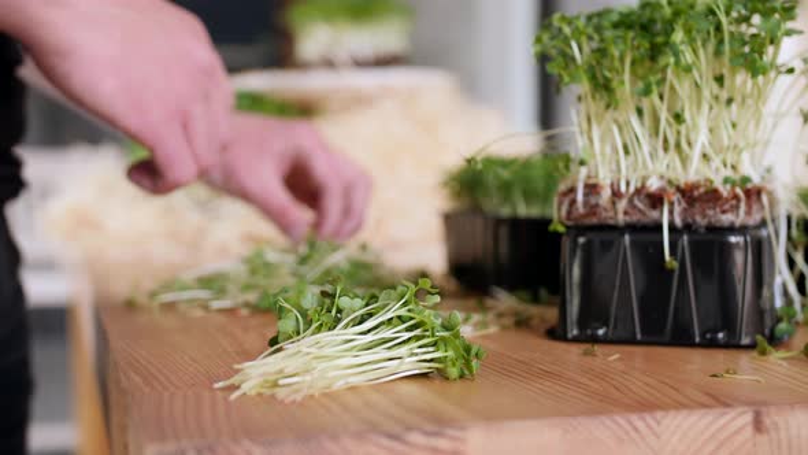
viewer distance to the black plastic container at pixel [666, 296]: 71 centimeters
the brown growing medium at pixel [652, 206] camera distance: 71 centimeters
